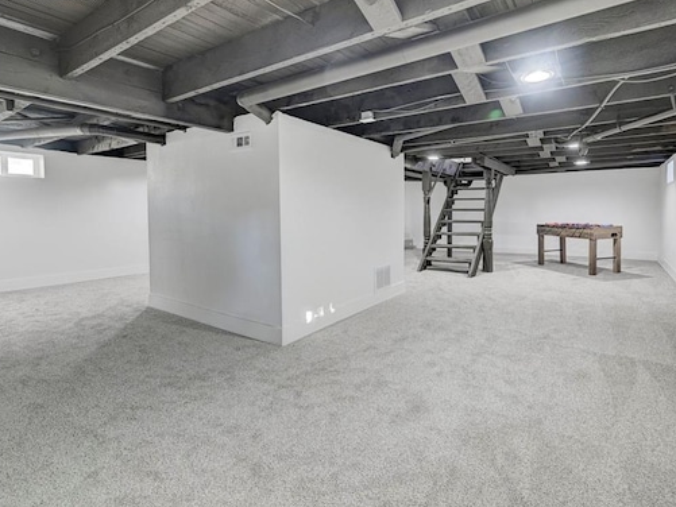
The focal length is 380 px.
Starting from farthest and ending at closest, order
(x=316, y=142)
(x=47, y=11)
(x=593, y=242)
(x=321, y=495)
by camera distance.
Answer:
(x=593, y=242), (x=316, y=142), (x=47, y=11), (x=321, y=495)

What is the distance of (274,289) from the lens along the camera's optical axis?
3.36 m

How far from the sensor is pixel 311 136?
352cm

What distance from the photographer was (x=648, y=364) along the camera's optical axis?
8.35 ft

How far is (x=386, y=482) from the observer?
5.28ft

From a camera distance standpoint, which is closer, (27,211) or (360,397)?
(360,397)

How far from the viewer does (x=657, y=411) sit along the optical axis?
6.47ft

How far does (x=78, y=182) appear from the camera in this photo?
6.38 metres

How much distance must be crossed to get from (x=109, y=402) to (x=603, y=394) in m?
2.96

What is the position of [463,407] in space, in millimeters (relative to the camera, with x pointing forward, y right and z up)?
(2138, 718, -872)

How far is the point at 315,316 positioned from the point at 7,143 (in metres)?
4.92

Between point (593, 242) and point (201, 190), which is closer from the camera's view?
point (201, 190)

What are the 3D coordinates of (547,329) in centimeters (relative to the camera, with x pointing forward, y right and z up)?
(337, 193, -70)

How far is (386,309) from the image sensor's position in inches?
168

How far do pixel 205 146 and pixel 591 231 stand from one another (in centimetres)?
582

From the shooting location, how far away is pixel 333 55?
231 cm

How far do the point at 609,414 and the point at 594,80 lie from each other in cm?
196

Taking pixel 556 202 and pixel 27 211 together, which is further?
pixel 556 202

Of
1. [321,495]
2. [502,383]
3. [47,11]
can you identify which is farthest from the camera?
[502,383]

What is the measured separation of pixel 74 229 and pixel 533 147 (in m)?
7.14

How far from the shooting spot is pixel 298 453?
6.01 feet

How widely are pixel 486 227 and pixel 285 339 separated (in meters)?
4.47

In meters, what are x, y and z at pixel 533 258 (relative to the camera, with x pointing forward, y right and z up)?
(8.07, 4.34, -0.10)
